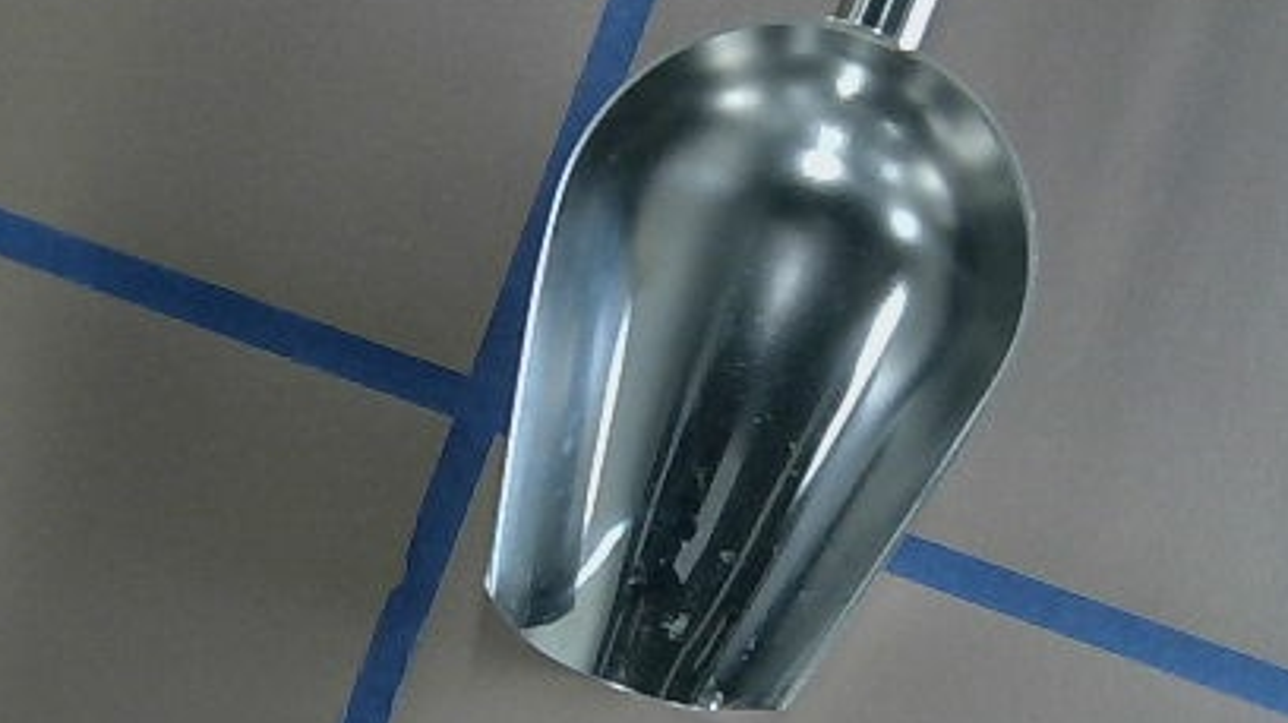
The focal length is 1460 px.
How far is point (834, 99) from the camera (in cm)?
28.4
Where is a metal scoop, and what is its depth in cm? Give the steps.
Position in the image: (765, 380)
Edges: (582, 141), (1029, 239)
Size in pixels = sqrt((1029 - 582)^2 + (239 - 141)^2) = 458 px
True size: about 9.0 cm
Depth = focal length * true size / size in pixels = 1460 * 9.0 / 458 = 28.7 cm
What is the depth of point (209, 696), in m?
0.32
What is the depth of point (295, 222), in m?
0.32
